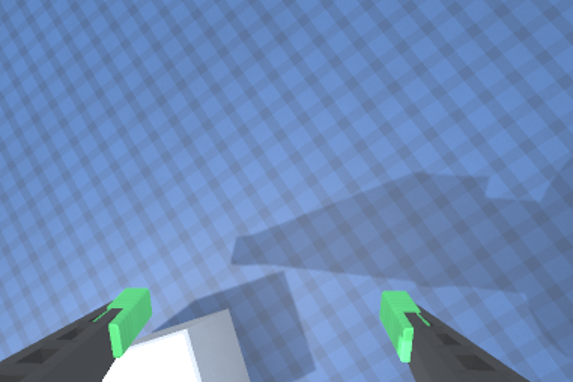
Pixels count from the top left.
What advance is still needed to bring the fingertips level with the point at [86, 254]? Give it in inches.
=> About 1.9 inches
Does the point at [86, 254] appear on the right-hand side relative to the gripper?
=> No
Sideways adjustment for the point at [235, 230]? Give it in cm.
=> Left 1.5 centimeters
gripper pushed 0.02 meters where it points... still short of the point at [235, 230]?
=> Yes
